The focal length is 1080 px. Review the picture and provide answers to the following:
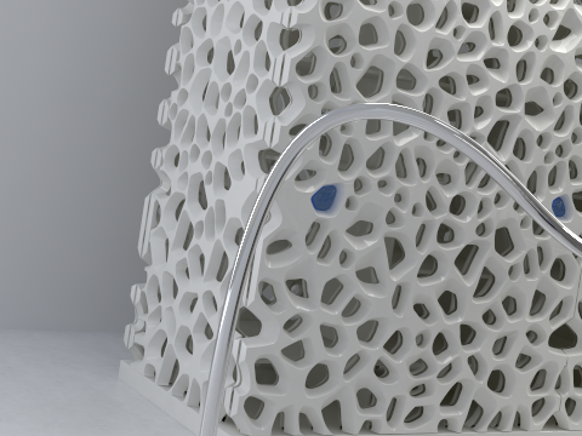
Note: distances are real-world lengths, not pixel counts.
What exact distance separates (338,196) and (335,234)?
18 centimetres

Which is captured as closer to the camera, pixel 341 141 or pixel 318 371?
pixel 341 141

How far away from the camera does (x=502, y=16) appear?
537cm

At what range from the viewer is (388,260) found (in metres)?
5.57

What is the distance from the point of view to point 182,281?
5.47 metres

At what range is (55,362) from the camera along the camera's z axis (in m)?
6.04

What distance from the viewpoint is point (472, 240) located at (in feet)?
18.0

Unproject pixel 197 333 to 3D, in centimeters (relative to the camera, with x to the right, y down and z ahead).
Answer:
(-46, 56, 529)

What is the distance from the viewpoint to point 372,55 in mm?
4983

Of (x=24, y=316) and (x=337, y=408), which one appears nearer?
(x=337, y=408)

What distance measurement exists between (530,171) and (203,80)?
5.74ft

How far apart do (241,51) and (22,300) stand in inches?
97.5

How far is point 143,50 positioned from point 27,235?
1.39m

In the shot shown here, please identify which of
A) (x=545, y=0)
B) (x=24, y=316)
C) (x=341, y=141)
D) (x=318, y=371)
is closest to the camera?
(x=341, y=141)

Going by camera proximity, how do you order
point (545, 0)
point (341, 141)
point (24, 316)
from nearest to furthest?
point (341, 141), point (545, 0), point (24, 316)

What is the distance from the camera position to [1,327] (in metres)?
6.60

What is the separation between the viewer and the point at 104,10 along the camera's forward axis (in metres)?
6.62

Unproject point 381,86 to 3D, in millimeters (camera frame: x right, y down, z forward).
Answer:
(435, -635, 5189)

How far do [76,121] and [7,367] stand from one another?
5.44 feet

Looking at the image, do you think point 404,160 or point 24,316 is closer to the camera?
point 404,160

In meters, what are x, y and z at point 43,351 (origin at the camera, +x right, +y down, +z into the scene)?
(-1.44, 0.77, 6.23)

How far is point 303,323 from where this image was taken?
5062 mm

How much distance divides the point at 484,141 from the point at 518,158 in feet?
1.14
